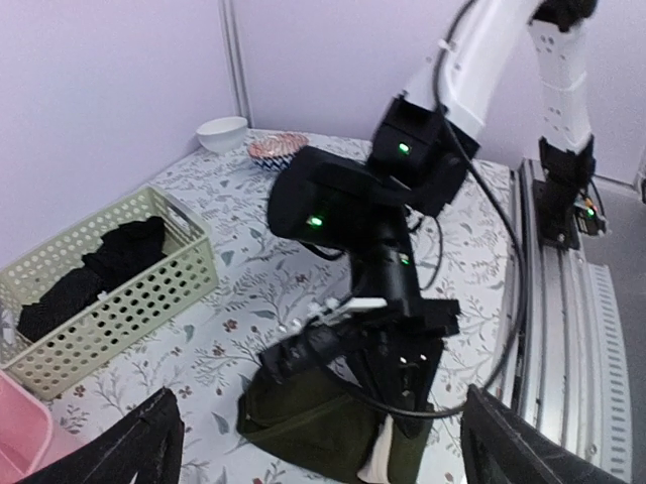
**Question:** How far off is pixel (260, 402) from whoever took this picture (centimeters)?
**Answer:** Its depth is about 28.2 centimeters.

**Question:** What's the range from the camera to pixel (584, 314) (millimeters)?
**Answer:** The camera is 323 millimeters from pixel (584, 314).

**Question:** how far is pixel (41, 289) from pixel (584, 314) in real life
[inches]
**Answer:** roughly 29.0 inches

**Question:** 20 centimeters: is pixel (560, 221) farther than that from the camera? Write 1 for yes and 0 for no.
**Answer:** 1

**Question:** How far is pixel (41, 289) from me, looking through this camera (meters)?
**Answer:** Roughly 0.394 meters.

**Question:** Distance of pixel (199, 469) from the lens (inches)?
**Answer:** 9.4 inches or so.

